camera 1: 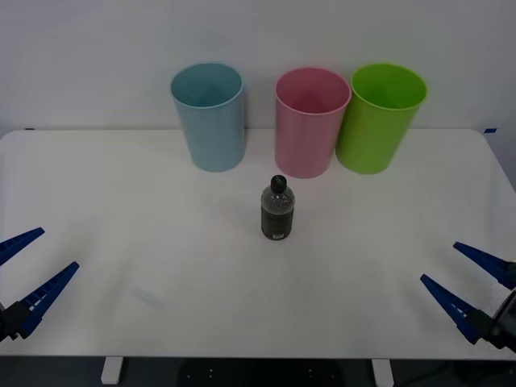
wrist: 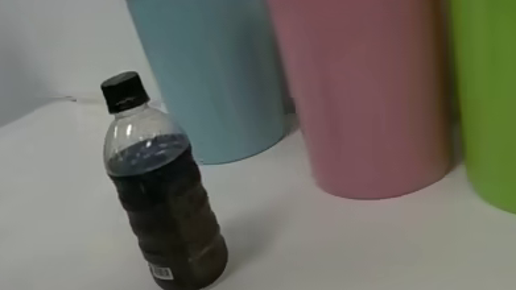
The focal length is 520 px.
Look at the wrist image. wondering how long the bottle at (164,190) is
18.3 cm
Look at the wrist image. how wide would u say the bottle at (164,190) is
6.6 cm
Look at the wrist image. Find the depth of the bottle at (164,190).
39.2 cm
